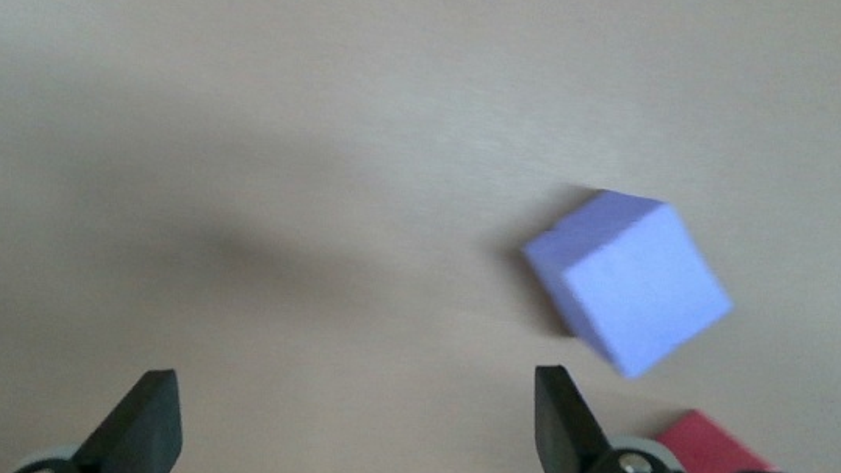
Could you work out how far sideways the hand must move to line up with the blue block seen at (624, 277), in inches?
It's 5 in right.
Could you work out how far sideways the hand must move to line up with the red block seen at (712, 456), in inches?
It's 7 in right.
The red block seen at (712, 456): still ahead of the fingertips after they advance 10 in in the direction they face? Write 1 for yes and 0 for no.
0
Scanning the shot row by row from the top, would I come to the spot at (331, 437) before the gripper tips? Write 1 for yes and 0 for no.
0.
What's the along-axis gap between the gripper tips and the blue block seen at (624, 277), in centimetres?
Estimated 11 cm.
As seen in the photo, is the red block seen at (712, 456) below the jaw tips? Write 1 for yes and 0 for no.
1.
